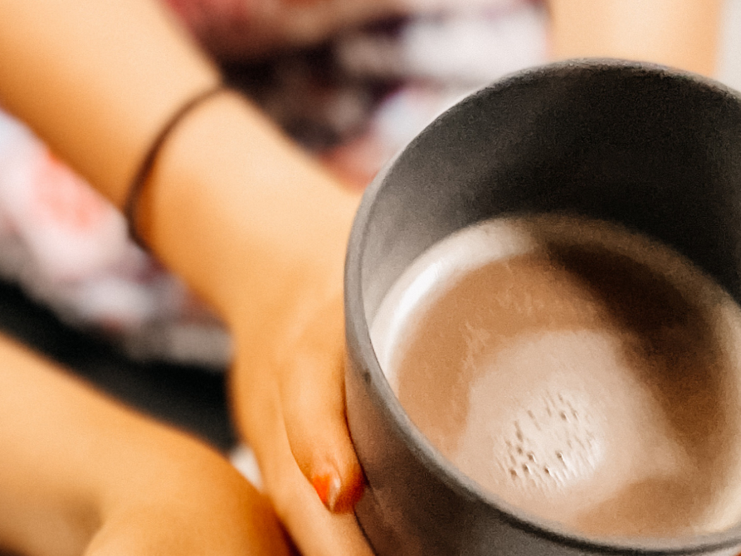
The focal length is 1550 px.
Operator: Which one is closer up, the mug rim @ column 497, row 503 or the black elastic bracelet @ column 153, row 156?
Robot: mug rim
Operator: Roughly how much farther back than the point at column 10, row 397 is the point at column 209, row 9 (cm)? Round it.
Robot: 7
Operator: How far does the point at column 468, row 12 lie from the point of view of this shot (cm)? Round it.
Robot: 42
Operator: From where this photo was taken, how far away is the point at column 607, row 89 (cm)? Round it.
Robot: 25
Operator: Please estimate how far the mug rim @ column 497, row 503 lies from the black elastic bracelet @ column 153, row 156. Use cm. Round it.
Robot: 17
